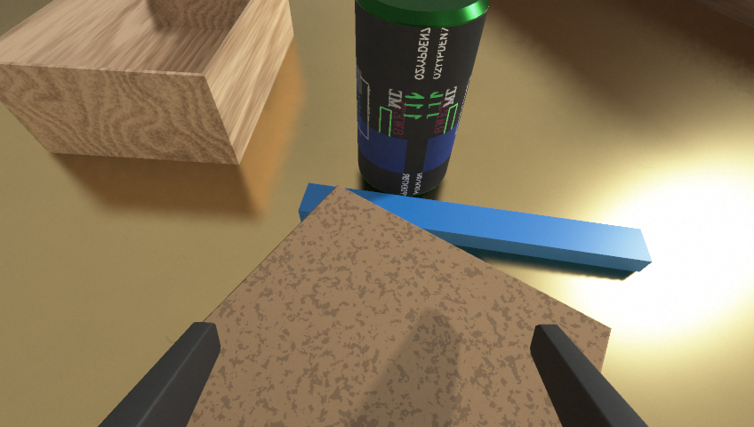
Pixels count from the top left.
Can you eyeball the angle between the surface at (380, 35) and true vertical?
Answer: about 0°
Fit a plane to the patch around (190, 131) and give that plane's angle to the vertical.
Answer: about 0°
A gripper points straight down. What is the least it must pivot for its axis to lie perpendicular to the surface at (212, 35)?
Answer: about 0°
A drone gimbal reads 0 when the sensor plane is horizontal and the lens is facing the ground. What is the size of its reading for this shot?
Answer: about 38°
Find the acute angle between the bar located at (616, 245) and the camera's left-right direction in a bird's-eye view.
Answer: about 9°
